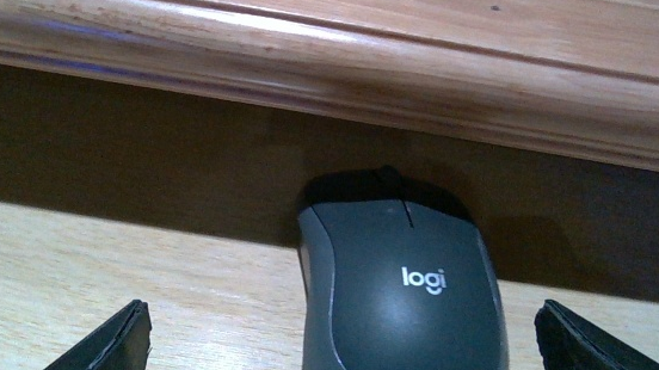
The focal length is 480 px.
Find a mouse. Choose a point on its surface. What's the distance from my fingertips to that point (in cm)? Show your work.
Where the fingertips would meet: pixel (337, 319), depth ≈ 10.0 cm
Mouse: pixel (401, 320), depth ≈ 11.8 cm
Forward = object depth - fingertip depth = 11.8 - 10.0 = 1.8 cm
Right of the fingertips ≈ 1.8 cm
Down from the fingertips ≈ 0.4 cm
Total distance = √(forward² + right² + down²) = √(1.8² + 1.8² + 0.4²) = 2.6 cm
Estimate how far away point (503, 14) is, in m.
0.125
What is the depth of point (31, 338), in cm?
13.5
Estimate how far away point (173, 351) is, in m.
0.136
